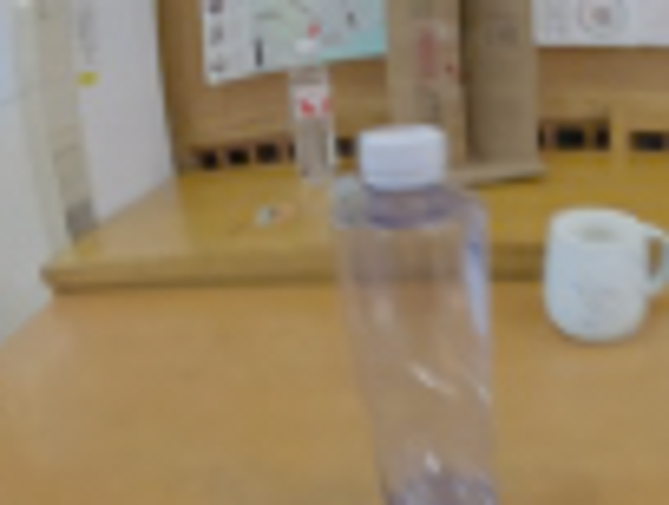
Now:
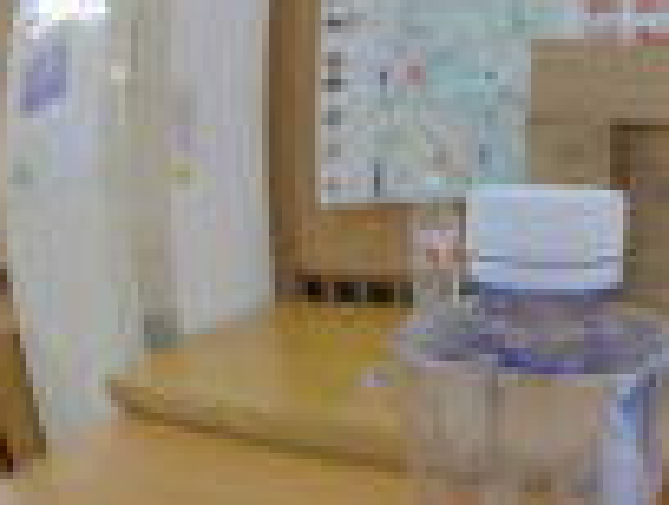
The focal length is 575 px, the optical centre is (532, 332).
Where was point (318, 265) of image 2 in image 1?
[210, 138]
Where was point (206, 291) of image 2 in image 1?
[115, 177]
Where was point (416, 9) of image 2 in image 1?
out of view
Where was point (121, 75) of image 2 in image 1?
[30, 1]
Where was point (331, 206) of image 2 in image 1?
[218, 83]
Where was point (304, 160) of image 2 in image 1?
[193, 47]
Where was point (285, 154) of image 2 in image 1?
[174, 44]
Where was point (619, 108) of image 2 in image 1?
out of view
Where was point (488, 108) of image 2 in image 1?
out of view
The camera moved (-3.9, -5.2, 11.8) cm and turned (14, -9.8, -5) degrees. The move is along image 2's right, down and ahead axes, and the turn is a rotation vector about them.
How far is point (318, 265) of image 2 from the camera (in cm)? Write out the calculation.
Match in image 1: (210, 138)
Lens distortion: too large to triangulate
Estimated depth ≈ 107.7 cm
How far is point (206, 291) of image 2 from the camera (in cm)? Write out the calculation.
Match in image 1: (115, 177)
Lens distortion: too large to triangulate
Estimated depth ≈ 85.2 cm
